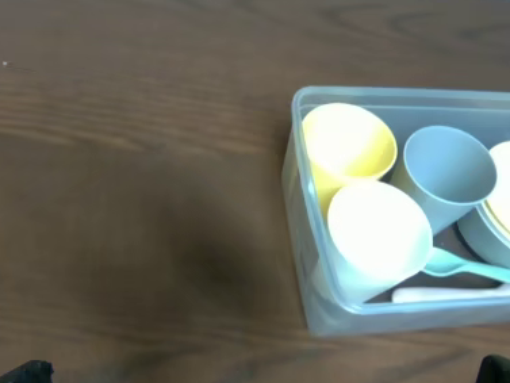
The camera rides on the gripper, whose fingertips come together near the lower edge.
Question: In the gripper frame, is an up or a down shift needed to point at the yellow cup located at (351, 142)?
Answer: In the gripper's frame, the vertical direction toward the yellow cup located at (351, 142) is down.

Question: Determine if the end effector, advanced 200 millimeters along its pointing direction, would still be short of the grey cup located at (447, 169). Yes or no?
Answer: Yes

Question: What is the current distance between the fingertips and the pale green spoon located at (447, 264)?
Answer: Roughly 33.6 centimeters.

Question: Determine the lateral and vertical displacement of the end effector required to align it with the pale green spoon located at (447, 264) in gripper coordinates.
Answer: It's 16.8 centimeters to the right and 12.9 centimeters down.

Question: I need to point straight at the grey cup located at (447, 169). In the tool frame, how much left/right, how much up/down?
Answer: Aligning the claw with the grey cup located at (447, 169) in the gripper frame takes 16.2 centimeters to the right and 4.9 centimeters down.

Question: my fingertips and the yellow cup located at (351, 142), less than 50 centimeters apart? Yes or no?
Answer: Yes

